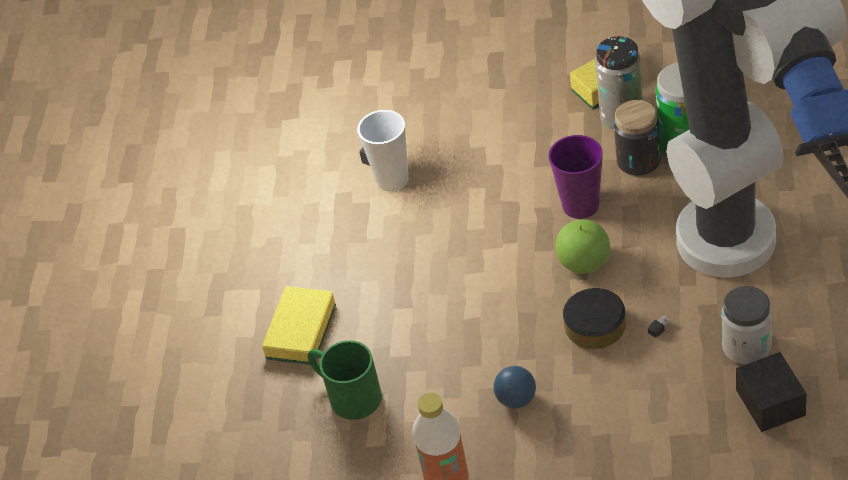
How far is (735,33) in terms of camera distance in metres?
2.223

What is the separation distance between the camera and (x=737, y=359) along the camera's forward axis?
2.358 metres

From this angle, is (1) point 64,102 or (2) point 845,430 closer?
(2) point 845,430

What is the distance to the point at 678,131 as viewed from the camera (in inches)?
101.53

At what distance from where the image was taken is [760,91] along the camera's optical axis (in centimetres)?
270.3

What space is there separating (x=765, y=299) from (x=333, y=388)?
579 millimetres

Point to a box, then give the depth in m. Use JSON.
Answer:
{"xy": [771, 391], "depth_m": 2.272}

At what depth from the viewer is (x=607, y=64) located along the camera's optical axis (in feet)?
8.490

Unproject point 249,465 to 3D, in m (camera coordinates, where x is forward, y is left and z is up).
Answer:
(2.368, 0.233, -0.301)

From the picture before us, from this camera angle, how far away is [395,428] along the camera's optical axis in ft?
7.796

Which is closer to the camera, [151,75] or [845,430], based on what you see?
[845,430]

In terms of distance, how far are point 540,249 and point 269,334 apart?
408 mm

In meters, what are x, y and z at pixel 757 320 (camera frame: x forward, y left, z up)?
(2.298, -0.432, -0.104)

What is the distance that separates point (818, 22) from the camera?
7.180ft

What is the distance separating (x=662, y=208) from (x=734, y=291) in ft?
0.903

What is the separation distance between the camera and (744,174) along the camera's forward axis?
2.343 metres

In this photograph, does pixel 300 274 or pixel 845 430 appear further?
pixel 300 274

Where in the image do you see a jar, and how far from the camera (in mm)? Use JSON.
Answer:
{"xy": [637, 137], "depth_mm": 2557}

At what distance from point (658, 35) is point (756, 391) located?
29.63 inches
